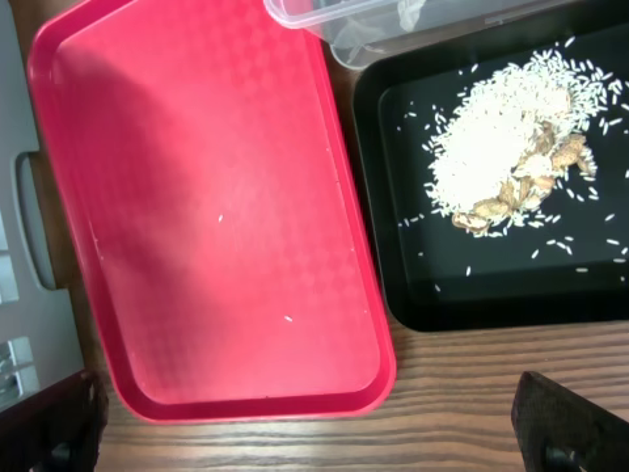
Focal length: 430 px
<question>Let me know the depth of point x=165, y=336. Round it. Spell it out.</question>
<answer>forty-two centimetres</answer>
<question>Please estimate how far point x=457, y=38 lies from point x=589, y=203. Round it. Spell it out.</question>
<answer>fourteen centimetres</answer>
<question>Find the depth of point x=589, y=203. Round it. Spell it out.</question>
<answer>twenty-eight centimetres</answer>
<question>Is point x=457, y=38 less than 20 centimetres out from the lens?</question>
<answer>nope</answer>
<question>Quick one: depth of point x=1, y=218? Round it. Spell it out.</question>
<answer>forty-one centimetres</answer>
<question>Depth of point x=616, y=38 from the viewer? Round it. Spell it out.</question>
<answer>twenty-six centimetres</answer>
